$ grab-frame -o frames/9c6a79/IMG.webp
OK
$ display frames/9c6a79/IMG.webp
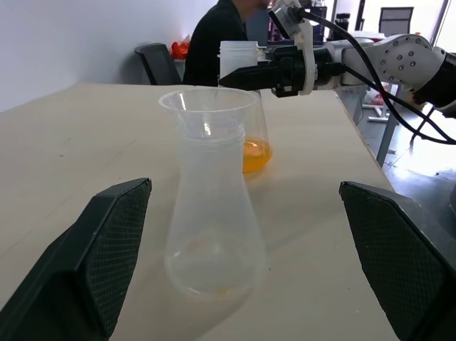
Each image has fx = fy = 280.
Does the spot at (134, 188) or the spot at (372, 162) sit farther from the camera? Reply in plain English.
Comparing the spot at (372, 162) and the spot at (134, 188), the more distant object is the spot at (372, 162).
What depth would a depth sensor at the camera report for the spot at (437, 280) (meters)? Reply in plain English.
From the lens, the spot at (437, 280) is about 0.058 m away.
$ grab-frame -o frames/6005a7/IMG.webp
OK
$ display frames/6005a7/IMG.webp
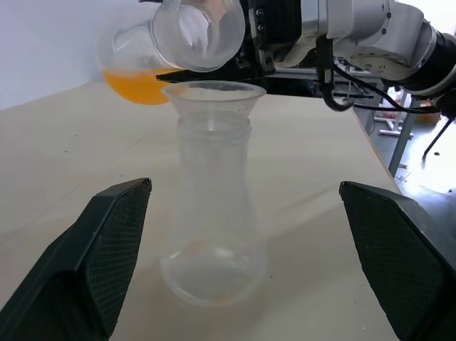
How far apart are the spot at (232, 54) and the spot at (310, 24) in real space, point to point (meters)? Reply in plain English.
The straight-line distance between the spot at (232, 54) and the spot at (310, 24) is 0.058 m.
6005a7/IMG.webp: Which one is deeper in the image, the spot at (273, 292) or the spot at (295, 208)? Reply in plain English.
As for the spot at (295, 208) and the spot at (273, 292), the farther away is the spot at (295, 208).
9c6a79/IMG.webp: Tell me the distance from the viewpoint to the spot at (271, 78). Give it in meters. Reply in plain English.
The image puts the spot at (271, 78) at a depth of 0.292 m.
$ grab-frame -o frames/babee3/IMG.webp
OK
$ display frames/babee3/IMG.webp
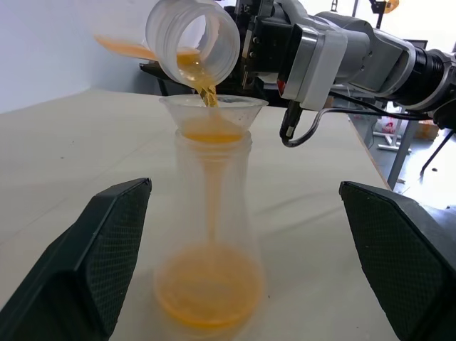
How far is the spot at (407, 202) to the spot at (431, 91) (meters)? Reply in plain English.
The real-world distance between the spot at (407, 202) and the spot at (431, 91) is approximately 0.267 m.
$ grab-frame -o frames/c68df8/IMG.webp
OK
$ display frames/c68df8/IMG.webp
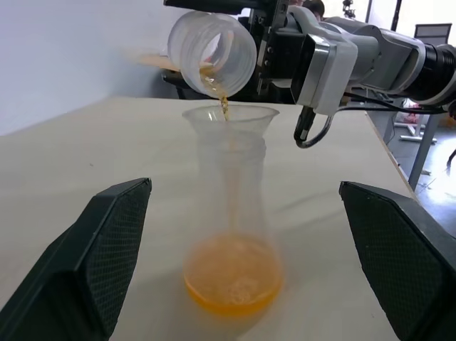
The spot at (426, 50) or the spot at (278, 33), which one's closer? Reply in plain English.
Between the spot at (278, 33) and the spot at (426, 50), the one closer to the camera is the spot at (278, 33).
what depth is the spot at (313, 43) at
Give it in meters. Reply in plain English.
Along the camera's viewing axis, the spot at (313, 43) is 0.170 m out.
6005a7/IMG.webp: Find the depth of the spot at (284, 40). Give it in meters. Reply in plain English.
The camera's distance to the spot at (284, 40) comes out to 0.193 m.
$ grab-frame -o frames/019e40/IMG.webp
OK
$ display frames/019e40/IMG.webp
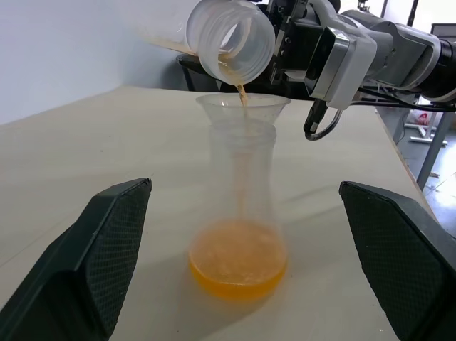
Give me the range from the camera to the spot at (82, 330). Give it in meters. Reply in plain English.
The z-distance from the camera to the spot at (82, 330) is 0.061 m.
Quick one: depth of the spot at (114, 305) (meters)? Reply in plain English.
Measured from the camera, the spot at (114, 305) is 0.069 m away.
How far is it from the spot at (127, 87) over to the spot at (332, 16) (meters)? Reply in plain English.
The estimated distance from the spot at (332, 16) to the spot at (127, 87) is 0.744 m.
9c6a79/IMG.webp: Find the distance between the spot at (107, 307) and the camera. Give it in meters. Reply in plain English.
The camera is separated from the spot at (107, 307) by 0.066 m.
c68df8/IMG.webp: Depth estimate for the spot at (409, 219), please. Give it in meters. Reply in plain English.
Looking through the camera, the spot at (409, 219) is about 0.067 m away.
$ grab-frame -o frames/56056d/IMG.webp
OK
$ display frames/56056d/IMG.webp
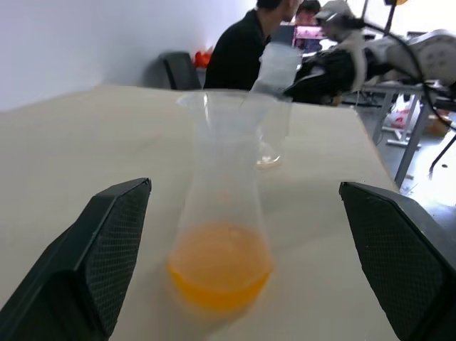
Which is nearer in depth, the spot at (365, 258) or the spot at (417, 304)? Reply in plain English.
Of the spot at (365, 258) and the spot at (417, 304), the one in front from the camera's view is the spot at (417, 304).
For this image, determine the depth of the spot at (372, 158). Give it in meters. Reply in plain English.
The distance from the camera to the spot at (372, 158) is 0.447 m.
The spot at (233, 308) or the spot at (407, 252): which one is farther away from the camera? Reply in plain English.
Of the spot at (233, 308) and the spot at (407, 252), the more remote from the camera is the spot at (233, 308).
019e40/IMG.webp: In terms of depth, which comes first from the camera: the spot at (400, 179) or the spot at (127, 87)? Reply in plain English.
Between the spot at (400, 179) and the spot at (127, 87), the one that comes first in depth is the spot at (400, 179).
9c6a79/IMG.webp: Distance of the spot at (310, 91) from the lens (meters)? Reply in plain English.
Along the camera's viewing axis, the spot at (310, 91) is 0.305 m out.
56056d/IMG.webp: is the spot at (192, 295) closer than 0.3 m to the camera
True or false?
True.
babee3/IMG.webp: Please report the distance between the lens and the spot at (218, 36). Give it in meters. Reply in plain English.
The spot at (218, 36) sits 0.166 m from the camera.
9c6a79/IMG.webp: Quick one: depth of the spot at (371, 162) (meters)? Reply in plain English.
The distance between the lens and the spot at (371, 162) is 0.376 m.
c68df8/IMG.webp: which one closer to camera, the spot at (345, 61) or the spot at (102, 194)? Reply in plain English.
Weighing the spot at (345, 61) against the spot at (102, 194) for camera distance, the nearer is the spot at (102, 194).
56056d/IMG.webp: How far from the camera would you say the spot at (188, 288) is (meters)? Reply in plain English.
Seen from the camera, the spot at (188, 288) lies at a depth of 0.203 m.
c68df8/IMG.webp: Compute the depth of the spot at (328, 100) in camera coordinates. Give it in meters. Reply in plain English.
The spot at (328, 100) is at a depth of 0.181 m.
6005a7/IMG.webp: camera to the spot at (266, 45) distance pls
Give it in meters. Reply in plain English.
The image puts the spot at (266, 45) at a depth of 0.194 m.
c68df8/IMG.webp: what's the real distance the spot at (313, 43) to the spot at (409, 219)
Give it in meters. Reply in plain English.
From the spot at (313, 43) to the spot at (409, 219) it is 0.137 m.
